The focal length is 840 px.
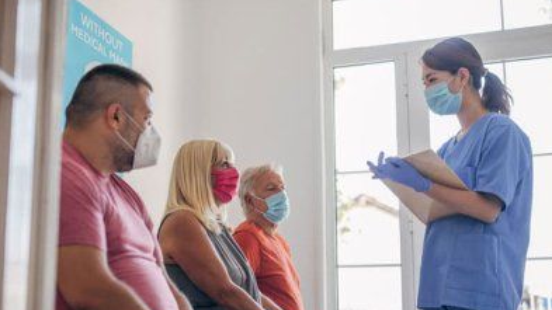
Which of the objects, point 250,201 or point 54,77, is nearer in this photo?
point 54,77

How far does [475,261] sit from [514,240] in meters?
0.16

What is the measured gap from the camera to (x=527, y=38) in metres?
3.68

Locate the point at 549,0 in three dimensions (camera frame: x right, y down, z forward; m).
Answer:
(1.19, -0.67, 3.72)

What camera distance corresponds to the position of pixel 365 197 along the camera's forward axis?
3798 mm

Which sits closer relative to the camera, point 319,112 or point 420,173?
point 420,173

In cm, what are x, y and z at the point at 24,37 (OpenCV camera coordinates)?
(-35, -17, 116)

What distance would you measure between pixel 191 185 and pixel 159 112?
1282 mm

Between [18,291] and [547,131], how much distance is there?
9.64 feet

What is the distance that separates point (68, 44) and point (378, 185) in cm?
159

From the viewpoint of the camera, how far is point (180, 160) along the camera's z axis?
2.41 metres

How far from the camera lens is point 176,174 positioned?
2378 millimetres

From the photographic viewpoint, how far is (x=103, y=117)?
1769 mm

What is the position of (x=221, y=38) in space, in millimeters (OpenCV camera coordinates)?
(-266, -565, 4056)

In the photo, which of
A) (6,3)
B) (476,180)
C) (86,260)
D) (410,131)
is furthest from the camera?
(410,131)

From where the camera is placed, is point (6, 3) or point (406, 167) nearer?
point (6, 3)

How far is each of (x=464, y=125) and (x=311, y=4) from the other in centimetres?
128

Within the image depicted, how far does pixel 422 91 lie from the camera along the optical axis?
3772 mm

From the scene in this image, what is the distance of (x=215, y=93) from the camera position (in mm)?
4015

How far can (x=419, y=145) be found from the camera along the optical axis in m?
3.74

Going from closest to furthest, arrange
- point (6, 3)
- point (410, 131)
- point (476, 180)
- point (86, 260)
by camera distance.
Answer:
point (6, 3) < point (86, 260) < point (476, 180) < point (410, 131)

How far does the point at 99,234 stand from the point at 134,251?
5.9 inches

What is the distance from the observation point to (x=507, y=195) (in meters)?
2.64
